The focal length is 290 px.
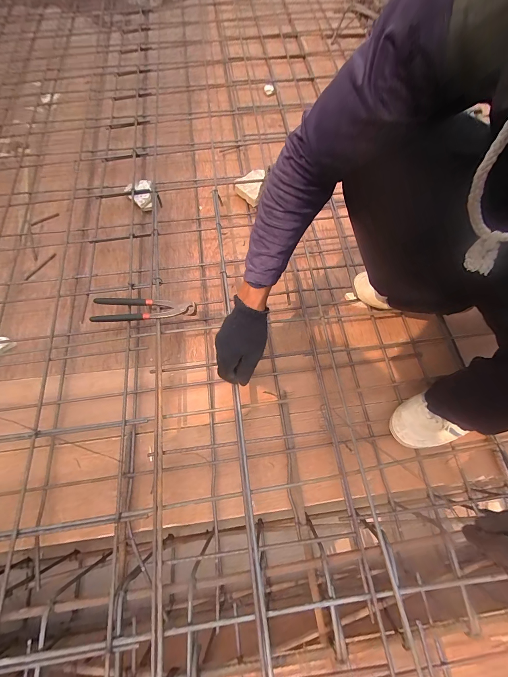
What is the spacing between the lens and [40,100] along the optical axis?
98.4cm

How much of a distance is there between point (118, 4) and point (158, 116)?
933 mm

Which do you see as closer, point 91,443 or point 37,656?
point 37,656

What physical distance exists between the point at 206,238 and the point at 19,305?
453 mm

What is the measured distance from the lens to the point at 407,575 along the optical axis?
0.615 m

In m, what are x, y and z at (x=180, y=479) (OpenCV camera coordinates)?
(-0.135, 0.259, 0.526)

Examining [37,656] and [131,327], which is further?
[131,327]

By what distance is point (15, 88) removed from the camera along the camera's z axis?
1016mm

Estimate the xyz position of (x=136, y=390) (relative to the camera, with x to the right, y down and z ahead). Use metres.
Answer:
(-0.236, 0.105, 0.573)

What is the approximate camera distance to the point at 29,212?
766 millimetres

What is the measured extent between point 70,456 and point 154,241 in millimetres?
494

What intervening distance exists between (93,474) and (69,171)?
823 mm

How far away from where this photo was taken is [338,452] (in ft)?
1.704

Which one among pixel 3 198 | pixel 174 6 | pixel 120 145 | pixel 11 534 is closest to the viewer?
pixel 11 534

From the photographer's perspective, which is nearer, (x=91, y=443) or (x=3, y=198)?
(x=91, y=443)

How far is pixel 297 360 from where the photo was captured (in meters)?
0.609

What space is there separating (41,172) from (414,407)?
1.128m

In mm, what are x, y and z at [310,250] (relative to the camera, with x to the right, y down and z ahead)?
(148, -231, 752)

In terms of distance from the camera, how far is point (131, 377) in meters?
0.597

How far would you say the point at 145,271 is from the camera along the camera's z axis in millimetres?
699

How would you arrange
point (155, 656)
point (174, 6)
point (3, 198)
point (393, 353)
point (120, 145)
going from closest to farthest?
point (155, 656) < point (393, 353) < point (3, 198) < point (120, 145) < point (174, 6)

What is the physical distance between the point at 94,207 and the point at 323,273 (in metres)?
0.647

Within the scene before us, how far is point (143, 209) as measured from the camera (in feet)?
2.536
